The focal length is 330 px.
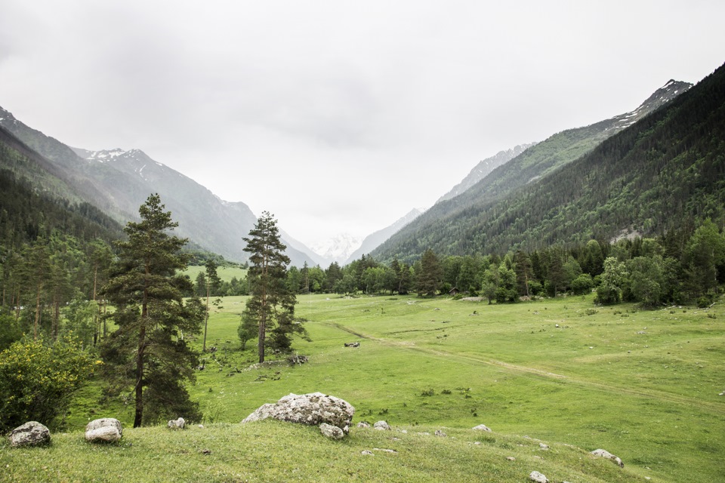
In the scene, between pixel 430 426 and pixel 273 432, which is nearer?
pixel 273 432

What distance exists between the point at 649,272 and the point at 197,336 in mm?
102596

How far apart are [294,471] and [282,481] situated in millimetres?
1216

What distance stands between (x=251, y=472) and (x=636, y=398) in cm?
3779

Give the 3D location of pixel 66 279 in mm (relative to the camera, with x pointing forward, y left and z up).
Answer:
(66125, 58979, -7588)

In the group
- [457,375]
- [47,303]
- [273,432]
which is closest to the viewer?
[273,432]

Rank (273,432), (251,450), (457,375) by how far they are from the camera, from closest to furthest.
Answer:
(251,450)
(273,432)
(457,375)

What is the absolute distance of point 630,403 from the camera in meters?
32.0

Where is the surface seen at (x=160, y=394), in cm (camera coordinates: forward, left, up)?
(2598, 1580, -1196)

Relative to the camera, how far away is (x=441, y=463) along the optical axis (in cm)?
1769

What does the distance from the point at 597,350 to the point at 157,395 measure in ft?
182

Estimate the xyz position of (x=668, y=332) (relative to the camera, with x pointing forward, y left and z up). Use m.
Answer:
(52.34, -48.23, -14.33)

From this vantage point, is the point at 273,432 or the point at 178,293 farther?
the point at 178,293

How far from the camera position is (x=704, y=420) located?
27875 mm

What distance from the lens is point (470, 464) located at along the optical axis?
59.5 feet

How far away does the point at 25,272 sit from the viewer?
5853 cm

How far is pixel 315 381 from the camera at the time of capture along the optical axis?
4316cm

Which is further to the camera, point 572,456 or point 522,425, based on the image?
point 522,425

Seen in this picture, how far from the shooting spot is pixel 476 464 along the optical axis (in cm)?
1819

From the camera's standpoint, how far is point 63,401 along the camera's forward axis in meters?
19.4

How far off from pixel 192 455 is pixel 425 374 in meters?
34.7

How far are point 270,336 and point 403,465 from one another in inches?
1502

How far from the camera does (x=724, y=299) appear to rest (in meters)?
65.7
